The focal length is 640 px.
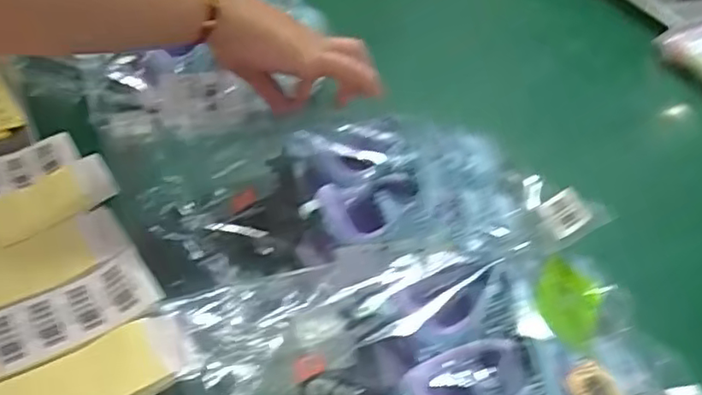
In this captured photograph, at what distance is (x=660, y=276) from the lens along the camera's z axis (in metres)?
0.565

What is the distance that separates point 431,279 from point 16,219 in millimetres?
307

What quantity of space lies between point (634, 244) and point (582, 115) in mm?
191

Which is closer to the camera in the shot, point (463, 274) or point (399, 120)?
point (463, 274)

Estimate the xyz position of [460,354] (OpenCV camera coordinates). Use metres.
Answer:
(0.068, 0.099, 0.394)

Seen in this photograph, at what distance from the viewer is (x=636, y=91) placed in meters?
0.764

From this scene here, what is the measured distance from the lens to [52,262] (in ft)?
1.441

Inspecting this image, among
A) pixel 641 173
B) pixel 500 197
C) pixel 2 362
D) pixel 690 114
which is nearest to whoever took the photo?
pixel 2 362

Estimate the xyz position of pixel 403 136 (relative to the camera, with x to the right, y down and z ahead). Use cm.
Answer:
(4.2, -4.8, 53.5)

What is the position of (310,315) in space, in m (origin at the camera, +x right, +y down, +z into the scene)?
(-0.027, 0.080, 0.420)

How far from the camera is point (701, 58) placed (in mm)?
783

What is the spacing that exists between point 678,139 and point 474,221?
0.338 meters

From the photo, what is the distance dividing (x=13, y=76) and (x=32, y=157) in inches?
4.36

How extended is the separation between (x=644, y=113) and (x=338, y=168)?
411 mm

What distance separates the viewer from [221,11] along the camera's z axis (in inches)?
17.94

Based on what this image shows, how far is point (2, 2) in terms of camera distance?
1.212 ft

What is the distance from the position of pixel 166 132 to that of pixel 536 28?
0.491 m

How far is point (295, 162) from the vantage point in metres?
0.527

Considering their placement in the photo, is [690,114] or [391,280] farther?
[690,114]

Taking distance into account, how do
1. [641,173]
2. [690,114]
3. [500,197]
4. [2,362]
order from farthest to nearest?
[690,114], [641,173], [500,197], [2,362]

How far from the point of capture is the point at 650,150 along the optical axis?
0.682 m

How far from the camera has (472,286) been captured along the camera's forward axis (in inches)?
16.14
